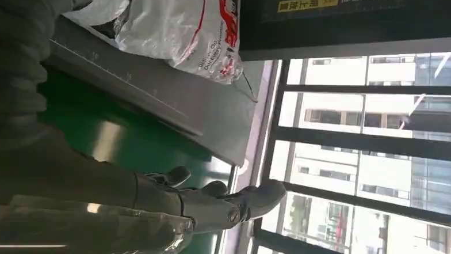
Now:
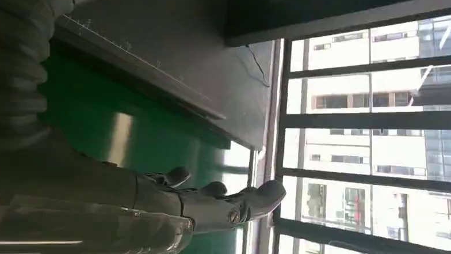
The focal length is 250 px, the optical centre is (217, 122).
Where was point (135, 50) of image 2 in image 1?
[104, 65]
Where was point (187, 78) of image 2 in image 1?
[163, 94]
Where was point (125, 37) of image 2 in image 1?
[94, 51]
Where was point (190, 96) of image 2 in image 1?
[165, 112]
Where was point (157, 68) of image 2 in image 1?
[129, 83]
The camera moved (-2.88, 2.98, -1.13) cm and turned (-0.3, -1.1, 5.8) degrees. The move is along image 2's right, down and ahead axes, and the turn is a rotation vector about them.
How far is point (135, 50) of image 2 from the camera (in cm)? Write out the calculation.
In image 1: (104, 65)
Lens distortion: small
With the camera's turn undone = (104, 65) rotated by (0.3, 1.1, -5.8) degrees = (104, 76)
Shift in x = 104 - 135 = -31 px
Pixels from centre = 104 - 217 = -113 px
Depth = (focal length * move right - pixels from centre * move ahead) / shift = (250 * (-2.88) - (-113) * (-1.13)) / (-31) = (-720 - 127.69) / (-31) = -847.69 / (-31) = 27.3 cm
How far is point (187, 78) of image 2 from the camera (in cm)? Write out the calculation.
In image 1: (163, 94)
Lens distortion: small
With the camera's turn undone = (163, 94) rotated by (0.3, 1.1, -5.8) degrees = (165, 98)
Shift in x = 165 - 187 = -22 px
Pixels from centre = 165 - 217 = -52 px
Depth = (focal length * move right - pixels from centre * move ahead) / shift = (250 * (-2.88) - (-52) * (-1.13)) / (-22) = (-720 - 58.76) / (-22) = -778.76 / (-22) = 35.4 cm
